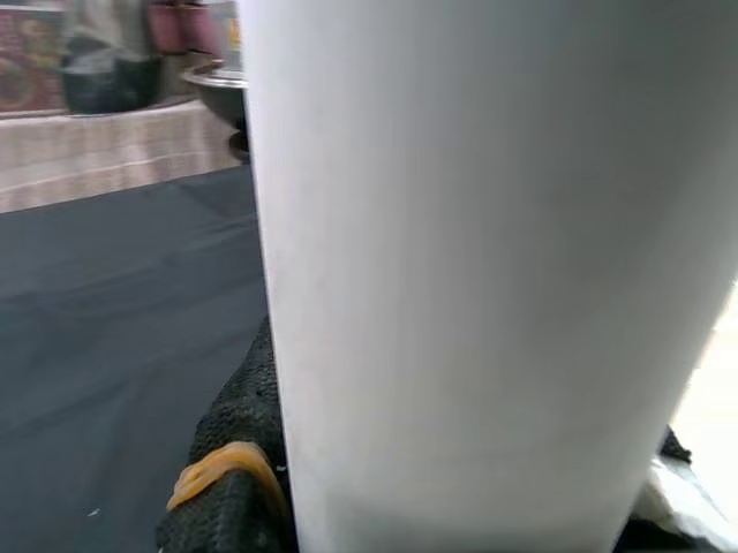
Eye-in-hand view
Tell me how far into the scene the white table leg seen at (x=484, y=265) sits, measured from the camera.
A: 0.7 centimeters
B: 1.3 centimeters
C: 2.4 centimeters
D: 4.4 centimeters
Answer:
D
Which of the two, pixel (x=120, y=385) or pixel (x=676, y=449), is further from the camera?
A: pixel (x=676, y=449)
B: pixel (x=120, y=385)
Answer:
B
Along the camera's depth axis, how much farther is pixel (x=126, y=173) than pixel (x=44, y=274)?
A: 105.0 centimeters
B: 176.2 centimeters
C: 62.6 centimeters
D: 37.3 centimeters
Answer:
C
